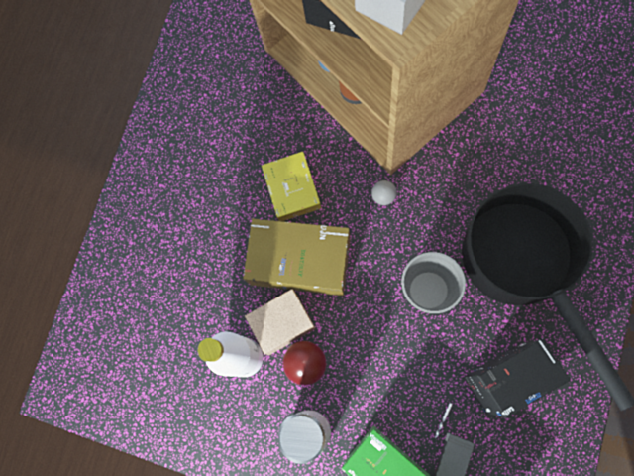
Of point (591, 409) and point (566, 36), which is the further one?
point (566, 36)

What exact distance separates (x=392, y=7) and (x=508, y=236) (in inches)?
18.74

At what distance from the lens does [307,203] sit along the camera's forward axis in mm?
1040

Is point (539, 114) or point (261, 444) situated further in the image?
point (539, 114)

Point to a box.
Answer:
[297,257]

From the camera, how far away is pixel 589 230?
0.930 m

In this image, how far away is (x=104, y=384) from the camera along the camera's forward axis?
1034 mm

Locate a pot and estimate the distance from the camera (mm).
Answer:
(537,261), 1016 mm

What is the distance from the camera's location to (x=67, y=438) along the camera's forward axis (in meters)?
1.840

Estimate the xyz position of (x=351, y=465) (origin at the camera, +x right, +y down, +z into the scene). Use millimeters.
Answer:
(47, 314, 887)

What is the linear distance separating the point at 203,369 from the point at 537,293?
0.538 m

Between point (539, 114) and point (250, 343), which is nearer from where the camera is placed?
point (250, 343)

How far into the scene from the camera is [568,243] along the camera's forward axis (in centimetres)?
101.8

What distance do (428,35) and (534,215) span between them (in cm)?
42.7

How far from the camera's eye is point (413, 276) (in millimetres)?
1012

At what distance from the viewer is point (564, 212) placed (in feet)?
3.222

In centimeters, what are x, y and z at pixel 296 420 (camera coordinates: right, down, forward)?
(-2.8, 25.1, 87.8)

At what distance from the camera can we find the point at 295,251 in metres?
0.988

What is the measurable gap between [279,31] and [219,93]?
151mm
